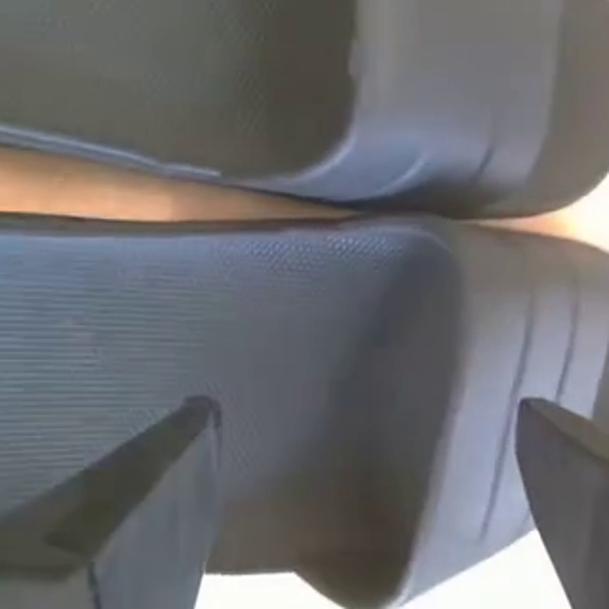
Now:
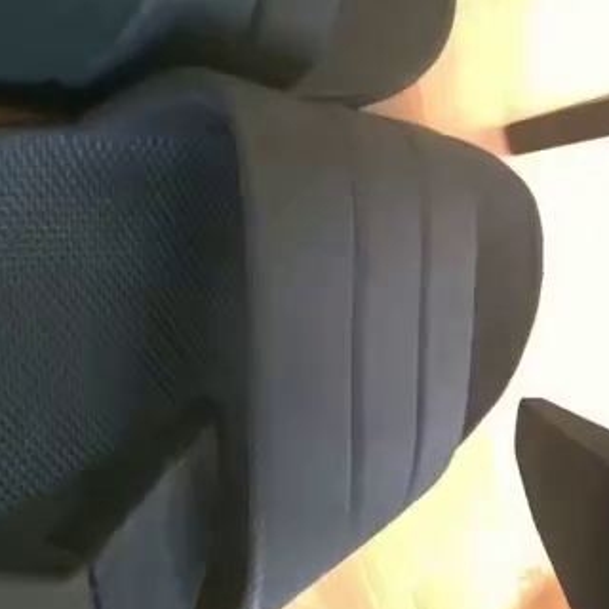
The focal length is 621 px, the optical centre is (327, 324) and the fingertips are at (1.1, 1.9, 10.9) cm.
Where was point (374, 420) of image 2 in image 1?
[508, 472]
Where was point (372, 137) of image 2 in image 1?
[544, 266]
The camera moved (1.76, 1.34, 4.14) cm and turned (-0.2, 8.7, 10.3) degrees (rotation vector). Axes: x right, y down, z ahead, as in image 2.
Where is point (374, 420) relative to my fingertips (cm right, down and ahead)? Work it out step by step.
In image 1: (508, 472)
Lens distortion: small
Without the rotation = (508, 472) rotated by (0.2, -8.7, -10.3) degrees = (432, 439)
Disparity in x = 432 − 374 = 58 px
Pixels from centre = 432 − 327 = 105 px
Depth = (focal length × move right − pixels from centre × move ahead) ÷ disparity = (621 × 1.76 − 105 × 4.14) ÷ 58 = (1092.96 − 434.7) ÷ 58 = 658.26 ÷ 58 = 11.3 cm
Right of the camera = (x − centre x) × depth ÷ focal length = (374 − 327) × 11.3 ÷ 621 = 0.9 cm
Down from the camera = (y − centre y) × depth ÷ focal length = (420 − 324) × 11.3 ÷ 621 = 1.7 cm
From the fingertips = (right, down, depth) − fingertips = (0.9, 1.7, 11.3) − (1.1, 1.9, 10.9) = (-0.2, -0.2, 0.4) cm
Between the fingers? yes
